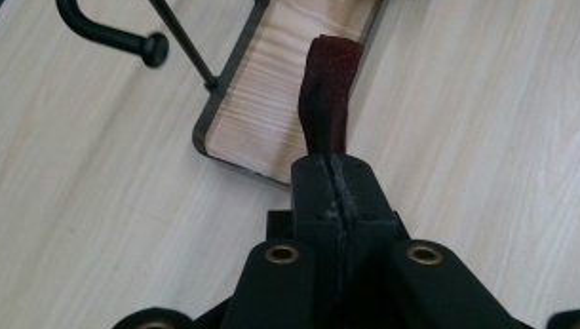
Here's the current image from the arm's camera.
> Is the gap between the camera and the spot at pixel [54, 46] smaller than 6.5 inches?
no
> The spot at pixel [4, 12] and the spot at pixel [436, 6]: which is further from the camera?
spot at pixel [4, 12]
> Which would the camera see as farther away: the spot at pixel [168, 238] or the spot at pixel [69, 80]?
spot at pixel [69, 80]
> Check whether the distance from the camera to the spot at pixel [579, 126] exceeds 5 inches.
yes
